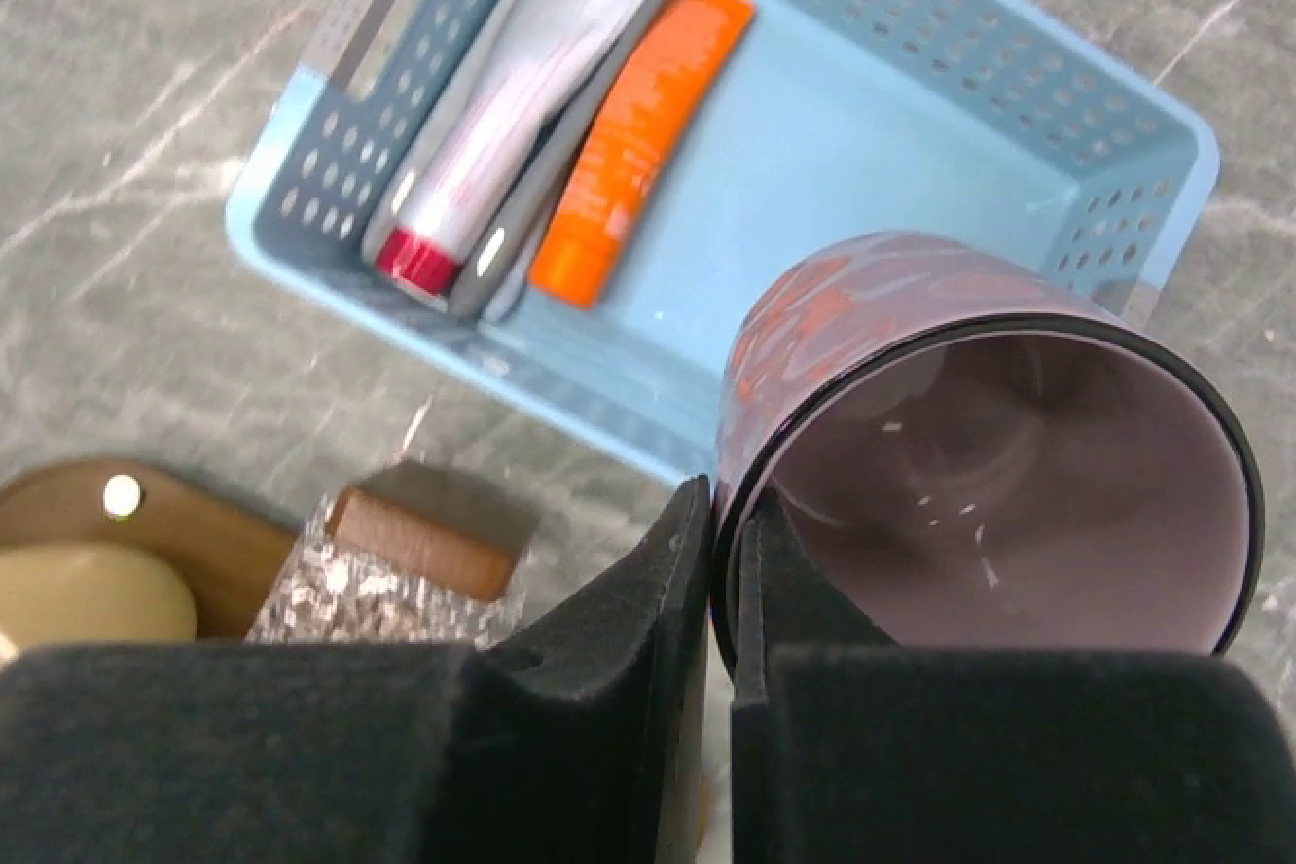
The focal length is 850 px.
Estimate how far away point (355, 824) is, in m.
0.029
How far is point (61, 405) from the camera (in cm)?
33.9
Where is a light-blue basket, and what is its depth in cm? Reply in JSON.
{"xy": [915, 109], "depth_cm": 38.0}
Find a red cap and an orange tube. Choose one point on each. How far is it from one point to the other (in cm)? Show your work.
Red cap: at (411, 261), depth ~ 32.4 cm
Orange tube: at (682, 55), depth ~ 34.9 cm
Offset in the image plane ~ 13.5 cm
Depth offset = 34.9 - 32.4 = 2.5 cm
Distance = sqrt(offset in the image plane**2 + depth offset**2) = sqrt(13.5**2 + 2.5**2) = 13.7 cm
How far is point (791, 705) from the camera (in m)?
0.032
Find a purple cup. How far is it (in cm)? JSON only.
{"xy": [997, 450], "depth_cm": 19.4}
